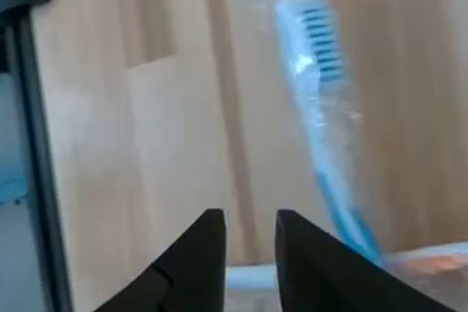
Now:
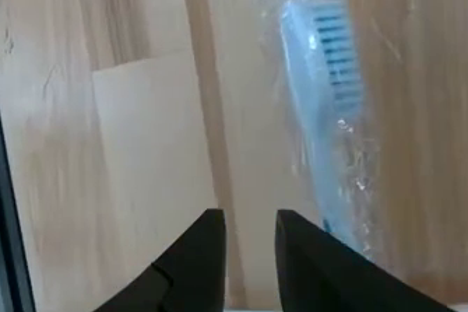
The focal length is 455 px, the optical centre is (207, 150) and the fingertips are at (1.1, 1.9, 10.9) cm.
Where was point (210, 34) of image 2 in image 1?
[225, 30]
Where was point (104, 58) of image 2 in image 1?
[137, 55]
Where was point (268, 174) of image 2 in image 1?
[283, 169]
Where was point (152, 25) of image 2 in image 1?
[178, 23]
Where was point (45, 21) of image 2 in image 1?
[87, 28]
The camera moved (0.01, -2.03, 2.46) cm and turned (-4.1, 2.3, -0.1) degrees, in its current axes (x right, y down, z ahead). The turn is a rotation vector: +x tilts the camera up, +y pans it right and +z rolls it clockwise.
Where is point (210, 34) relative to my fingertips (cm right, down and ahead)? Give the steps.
Same point in image 1: (225, 30)
Lens distortion: small
Without the rotation = (225, 30) rotated by (4.1, -2.3, 0.1) degrees = (207, -5)
Parallax in y = -5 - 34 = -39 px
Pixels from centre = -5 - 150 = -155 px
Depth = (focal length * move down - pixels from centre * move ahead) / parallax = (455 * (-2.03) - (-155) * 2.46) / (-39) = (-923.65 - (-381.3)) / (-39) = -542.35 / (-39) = 13.9 cm
Right of the camera = (x - centre x) * depth / focal length = (210 - 207) * 13.9 / 455 = 0.1 cm
Down from the camera = (y - centre y) * depth / focal length = (34 - 150) * 13.9 / 455 = -3.5 cm
Offset = (right, down, depth) - fingertips = (0.1, -3.5, 13.9) - (1.1, 1.9, 10.9) = (-1.0, -5.4, 3.0) cm
Between the fingers? no
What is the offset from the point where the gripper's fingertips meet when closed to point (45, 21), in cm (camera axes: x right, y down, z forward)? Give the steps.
Same point in image 1: (87, 28)
Lens distortion: small
Without the rotation = (87, 28) rotated by (4.1, -2.3, 0.1) degrees = (65, -10)
Parallax in y = -10 - 21 = -31 px
Pixels from centre = -10 - 150 = -160 px
Depth = (focal length * move down - pixels from centre * move ahead) / parallax = (455 * (-2.03) - (-160) * 2.46) / (-31) = (-923.65 - (-393.6)) / (-31) = -530.05 / (-31) = 17.1 cm
Right of the camera = (x - centre x) * depth / focal length = (45 - 207) * 17.1 / 455 = -6.1 cm
Down from the camera = (y - centre y) * depth / focal length = (21 - 150) * 17.1 / 455 = -4.8 cm
Offset = (right, down, depth) - fingertips = (-6.1, -4.8, 17.1) - (1.1, 1.9, 10.9) = (-7.2, -6.7, 6.2) cm
Between the fingers? no
